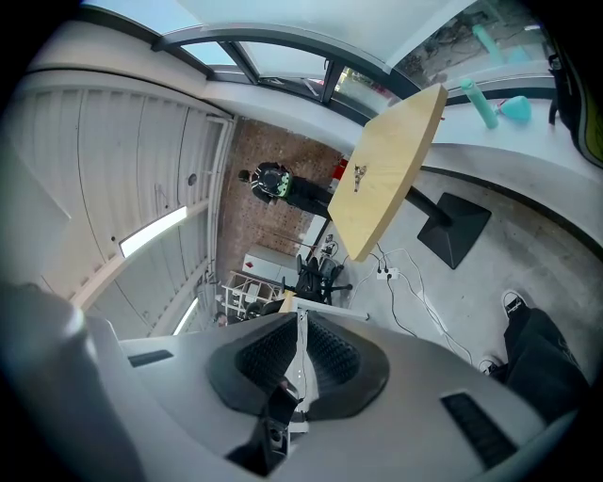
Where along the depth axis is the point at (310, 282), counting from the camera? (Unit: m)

1.558 m

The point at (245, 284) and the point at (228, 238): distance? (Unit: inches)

57.7 in

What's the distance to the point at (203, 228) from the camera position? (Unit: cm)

330.7 cm

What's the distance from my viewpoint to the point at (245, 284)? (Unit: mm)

3973 mm

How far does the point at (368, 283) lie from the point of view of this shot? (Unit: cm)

127.0 cm

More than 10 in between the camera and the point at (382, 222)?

yes

